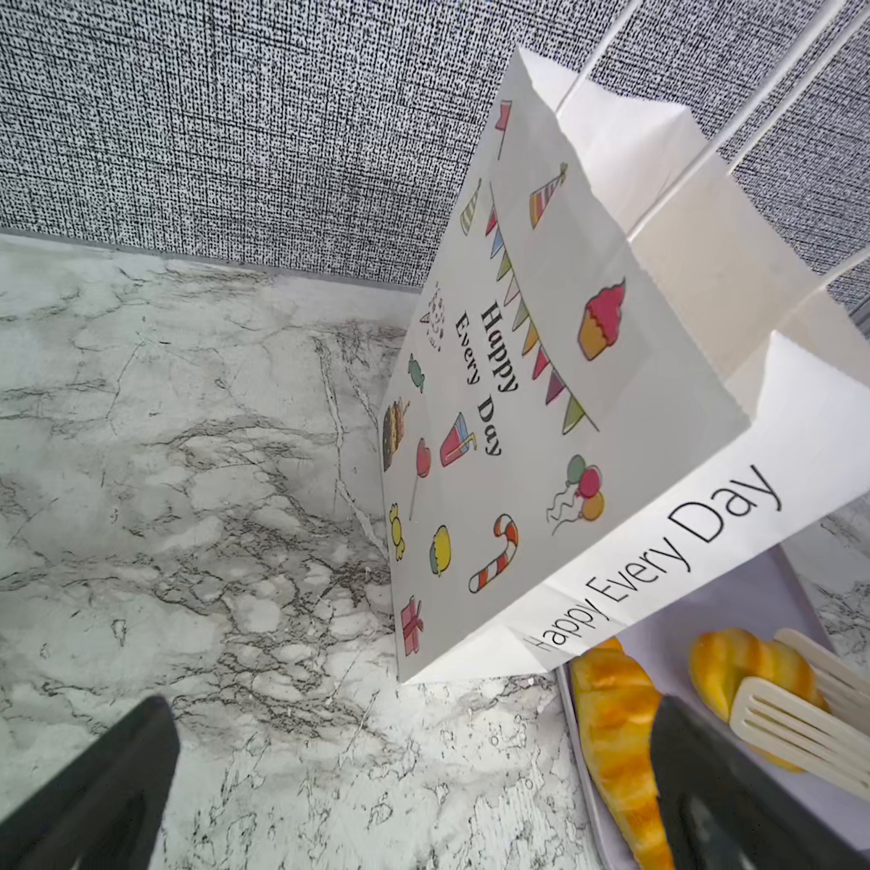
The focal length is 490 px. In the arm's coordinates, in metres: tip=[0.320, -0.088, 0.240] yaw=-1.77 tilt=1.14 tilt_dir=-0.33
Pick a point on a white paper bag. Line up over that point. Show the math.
White paper bag: at (641, 403)
Where the gripper would land: (297, 805)
Offset right in the image ≈ 0.064 m
Offset up in the image ≈ 0.075 m
Image right, in the arm's axes = (cos(yaw), sin(yaw)) = (cos(-1.77), sin(-1.77)) = (-0.198, -0.980)
Image up, in the arm's axes = (-sin(yaw), cos(yaw)) = (0.980, -0.198)
Move = offset right * image right + offset up * image up = 0.064 * (-0.198, -0.980) + 0.075 * (0.980, -0.198) = (0.061, -0.078) m
New position = tip + move = (0.320, -0.088) + (0.061, -0.078) = (0.381, -0.166) m
Length of the move = sqrt(0.061^2 + (-0.078)^2) = 0.099 m
Lined up to begin with (within 0.02 m)? 0.099 >= 0.02, so no
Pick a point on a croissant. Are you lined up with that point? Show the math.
Croissant: at (733, 657)
Where the gripper would land: (297, 805)
Offset right in the image ≈ 0.273 m
Offset up in the image ≈ 0.074 m
Image right, in the arm's axes = (cos(yaw), sin(yaw)) = (cos(-1.77), sin(-1.77)) = (-0.198, -0.980)
Image up, in the arm's axes = (-sin(yaw), cos(yaw)) = (0.980, -0.198)
Move = offset right * image right + offset up * image up = 0.273 * (-0.198, -0.980) + 0.074 * (0.980, -0.198) = (0.018, -0.282) m
New position = tip + move = (0.320, -0.088) + (0.018, -0.282) = (0.338, -0.370) m
Length of the move = sqrt(0.018^2 + (-0.282)^2) = 0.283 m
Lined up (within 0.02 m)? 0.283 >= 0.02, so no
